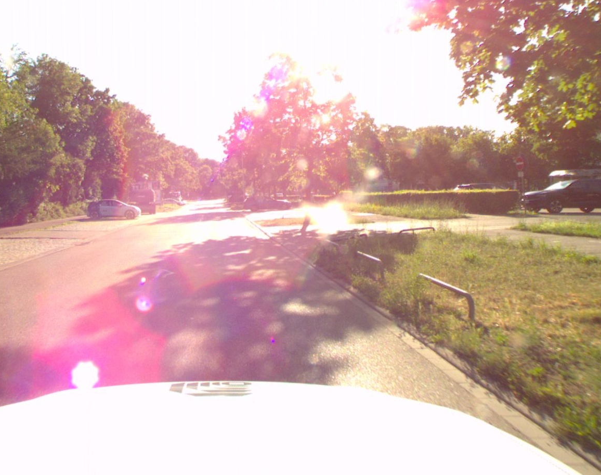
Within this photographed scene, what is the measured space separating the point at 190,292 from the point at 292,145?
1874 centimetres

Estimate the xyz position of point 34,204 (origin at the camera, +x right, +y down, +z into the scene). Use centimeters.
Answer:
(-1790, -207, 3106)

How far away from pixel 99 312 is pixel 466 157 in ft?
199

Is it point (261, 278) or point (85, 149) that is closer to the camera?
point (261, 278)

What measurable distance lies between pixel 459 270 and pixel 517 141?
49728 mm

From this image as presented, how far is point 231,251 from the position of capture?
14164mm

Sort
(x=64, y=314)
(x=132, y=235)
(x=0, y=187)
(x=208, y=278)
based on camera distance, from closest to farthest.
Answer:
(x=64, y=314) < (x=208, y=278) < (x=132, y=235) < (x=0, y=187)

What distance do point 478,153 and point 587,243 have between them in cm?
5079

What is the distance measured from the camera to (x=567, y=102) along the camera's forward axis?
6.81 m

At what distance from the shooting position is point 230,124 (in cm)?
6007

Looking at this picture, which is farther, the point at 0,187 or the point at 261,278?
the point at 0,187

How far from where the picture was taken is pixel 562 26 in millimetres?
5983

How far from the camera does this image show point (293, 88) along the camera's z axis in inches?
1058

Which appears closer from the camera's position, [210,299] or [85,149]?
[210,299]

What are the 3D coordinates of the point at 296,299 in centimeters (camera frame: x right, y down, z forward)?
(-13, 87, 759)

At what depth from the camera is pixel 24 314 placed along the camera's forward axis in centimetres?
633

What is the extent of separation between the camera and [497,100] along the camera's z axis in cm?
664

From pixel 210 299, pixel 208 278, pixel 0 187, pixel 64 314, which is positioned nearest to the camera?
pixel 64 314

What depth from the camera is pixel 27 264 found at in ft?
40.2

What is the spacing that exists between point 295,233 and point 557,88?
13.9 m

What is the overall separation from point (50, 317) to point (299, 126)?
19.9 m

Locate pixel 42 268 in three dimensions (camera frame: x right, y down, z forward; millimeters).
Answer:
(-6122, 757, 11104)

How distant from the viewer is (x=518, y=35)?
5.99 m
